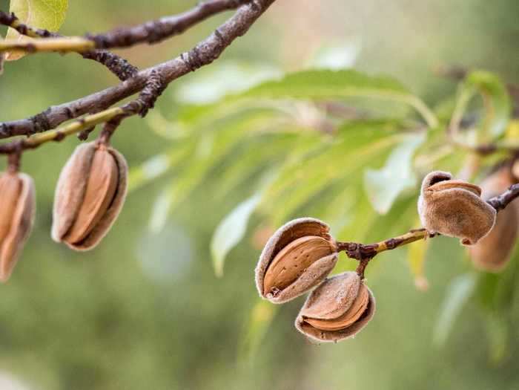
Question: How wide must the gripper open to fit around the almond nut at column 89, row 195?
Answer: Around 0.9 inches across.

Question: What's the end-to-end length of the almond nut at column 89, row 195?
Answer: Approximately 1.5 inches.

